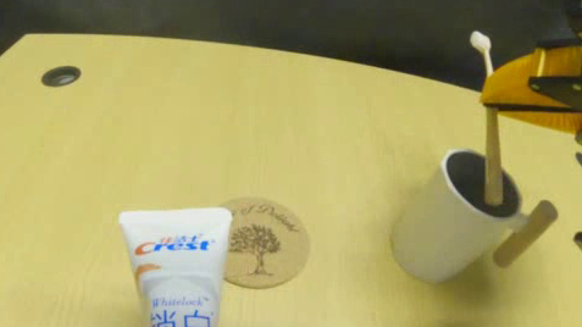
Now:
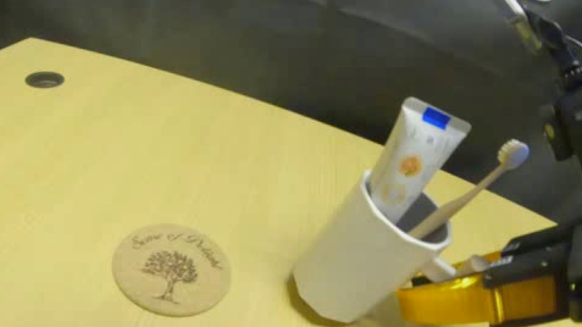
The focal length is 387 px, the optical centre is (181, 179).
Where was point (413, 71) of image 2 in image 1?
[418, 0]
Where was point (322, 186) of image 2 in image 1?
[363, 127]
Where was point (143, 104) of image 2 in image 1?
[169, 81]
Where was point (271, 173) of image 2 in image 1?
[311, 130]
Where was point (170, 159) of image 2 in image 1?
[217, 134]
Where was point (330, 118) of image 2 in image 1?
[340, 60]
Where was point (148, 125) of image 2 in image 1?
[183, 102]
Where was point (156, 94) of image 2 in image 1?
[177, 68]
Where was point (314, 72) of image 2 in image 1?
[317, 18]
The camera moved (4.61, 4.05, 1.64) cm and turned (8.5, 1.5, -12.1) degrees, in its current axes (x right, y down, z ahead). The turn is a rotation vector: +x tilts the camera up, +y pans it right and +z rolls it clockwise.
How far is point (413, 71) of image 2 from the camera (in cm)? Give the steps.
Same point in image 1: (418, 0)
Lens distortion: too large to triangulate
Estimated depth ~ 61.5 cm
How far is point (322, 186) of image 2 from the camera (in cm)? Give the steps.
Same point in image 1: (363, 127)
Lens distortion: too large to triangulate
Estimated depth ~ 44.4 cm
